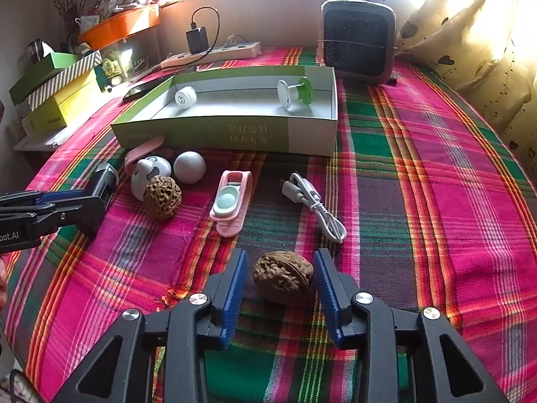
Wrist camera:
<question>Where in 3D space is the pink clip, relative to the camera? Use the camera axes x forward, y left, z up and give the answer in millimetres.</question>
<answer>[133, 29, -4]</answer>
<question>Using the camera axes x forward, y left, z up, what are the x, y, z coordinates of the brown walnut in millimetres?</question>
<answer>[102, -2, -35]</answer>
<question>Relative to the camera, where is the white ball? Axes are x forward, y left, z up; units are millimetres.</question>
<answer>[167, 68, 23]</answer>
